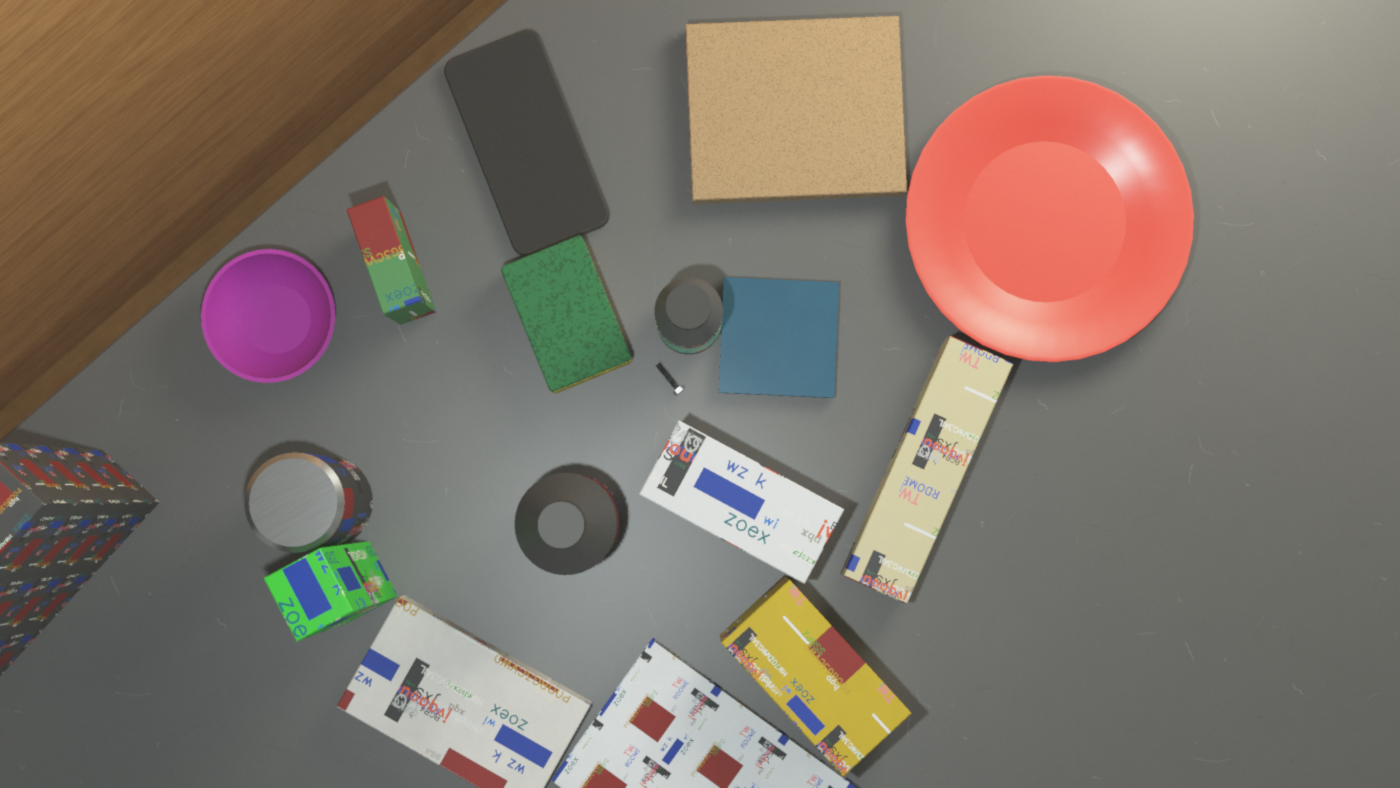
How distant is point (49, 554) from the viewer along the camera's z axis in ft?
4.111

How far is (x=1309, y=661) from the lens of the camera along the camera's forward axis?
140.0 cm

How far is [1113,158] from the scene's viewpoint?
1411 millimetres

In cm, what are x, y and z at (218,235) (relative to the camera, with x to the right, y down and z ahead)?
(-51.8, -17.0, 209.8)

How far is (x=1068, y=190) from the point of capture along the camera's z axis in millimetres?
1413

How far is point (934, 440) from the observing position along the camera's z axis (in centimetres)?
136.9

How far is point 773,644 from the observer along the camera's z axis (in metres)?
1.320

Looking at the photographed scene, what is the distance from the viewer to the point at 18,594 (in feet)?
4.147

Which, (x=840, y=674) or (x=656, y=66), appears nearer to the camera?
(x=840, y=674)

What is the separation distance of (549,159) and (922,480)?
35.3 cm

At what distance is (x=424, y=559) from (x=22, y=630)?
279mm

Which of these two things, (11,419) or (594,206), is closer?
(594,206)

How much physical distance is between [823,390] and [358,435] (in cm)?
33.7

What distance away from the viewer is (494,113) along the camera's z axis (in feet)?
4.629

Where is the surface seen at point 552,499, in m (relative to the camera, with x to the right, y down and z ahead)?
(-0.097, 0.069, 1.282)

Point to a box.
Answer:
(795, 110)

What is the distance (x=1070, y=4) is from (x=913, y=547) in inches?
16.32

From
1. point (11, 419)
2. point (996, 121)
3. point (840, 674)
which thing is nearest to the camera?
point (840, 674)
